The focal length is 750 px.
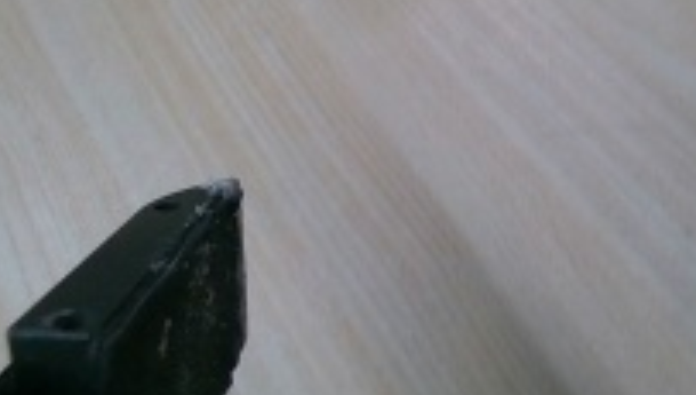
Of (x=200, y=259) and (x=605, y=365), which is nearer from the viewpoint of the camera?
(x=200, y=259)

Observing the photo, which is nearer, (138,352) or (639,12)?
(138,352)

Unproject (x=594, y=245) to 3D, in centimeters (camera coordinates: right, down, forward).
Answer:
(5.4, 1.1, 15.8)

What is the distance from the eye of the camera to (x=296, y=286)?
169mm

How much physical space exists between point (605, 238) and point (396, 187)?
0.159 feet

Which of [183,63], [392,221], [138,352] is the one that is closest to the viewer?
[138,352]

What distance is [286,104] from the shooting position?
184mm

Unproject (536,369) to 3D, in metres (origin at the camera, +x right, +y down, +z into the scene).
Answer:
(0.039, 0.036, 0.153)

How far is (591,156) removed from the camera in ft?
0.54

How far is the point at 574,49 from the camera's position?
173 millimetres

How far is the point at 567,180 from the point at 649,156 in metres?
0.02

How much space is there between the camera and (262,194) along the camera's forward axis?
17.8 centimetres

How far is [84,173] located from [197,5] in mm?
51

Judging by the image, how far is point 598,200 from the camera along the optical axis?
0.16 m

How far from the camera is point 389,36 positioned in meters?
0.18

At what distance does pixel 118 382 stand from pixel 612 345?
0.11 metres

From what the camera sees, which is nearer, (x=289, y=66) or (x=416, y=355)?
(x=416, y=355)

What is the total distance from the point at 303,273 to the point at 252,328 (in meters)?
0.02

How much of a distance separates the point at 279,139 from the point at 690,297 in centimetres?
10.0

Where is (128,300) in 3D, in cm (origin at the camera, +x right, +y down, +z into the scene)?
(-2.0, 0.9, 7.2)

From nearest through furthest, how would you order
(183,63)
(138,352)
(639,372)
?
(138,352) < (639,372) < (183,63)

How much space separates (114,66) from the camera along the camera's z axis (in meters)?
0.20

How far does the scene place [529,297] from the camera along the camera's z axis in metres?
0.16
